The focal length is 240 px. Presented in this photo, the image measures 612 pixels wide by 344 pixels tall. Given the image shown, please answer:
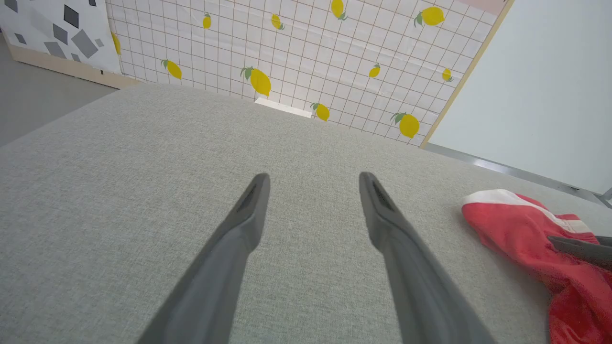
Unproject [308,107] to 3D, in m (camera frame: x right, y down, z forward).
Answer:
(0.015, -0.214, 0.894)

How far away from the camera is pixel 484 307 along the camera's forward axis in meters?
0.18

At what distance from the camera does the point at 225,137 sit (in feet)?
0.95

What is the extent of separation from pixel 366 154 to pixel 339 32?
56.4 cm

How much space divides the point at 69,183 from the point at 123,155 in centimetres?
5.0

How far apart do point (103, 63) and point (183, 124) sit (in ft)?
3.10

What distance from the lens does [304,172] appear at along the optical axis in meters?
0.27

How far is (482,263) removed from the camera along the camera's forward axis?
0.720 feet

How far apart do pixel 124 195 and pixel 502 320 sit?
0.33 meters

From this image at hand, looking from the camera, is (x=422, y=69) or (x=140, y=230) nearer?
(x=140, y=230)

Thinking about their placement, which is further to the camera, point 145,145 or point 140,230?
point 145,145

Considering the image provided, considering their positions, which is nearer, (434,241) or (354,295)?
(354,295)

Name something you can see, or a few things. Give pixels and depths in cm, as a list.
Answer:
- garment (516, 224): 21.8 cm
- lemon-patterned panel (287, 47): 77.9 cm

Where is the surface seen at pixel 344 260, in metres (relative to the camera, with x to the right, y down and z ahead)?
(0.033, 0.080, 0.191)

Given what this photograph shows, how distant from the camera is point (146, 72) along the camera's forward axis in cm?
89.8

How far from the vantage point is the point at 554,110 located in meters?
0.94

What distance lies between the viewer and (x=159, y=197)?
0.663 feet

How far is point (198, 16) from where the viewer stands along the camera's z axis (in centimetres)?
75.3
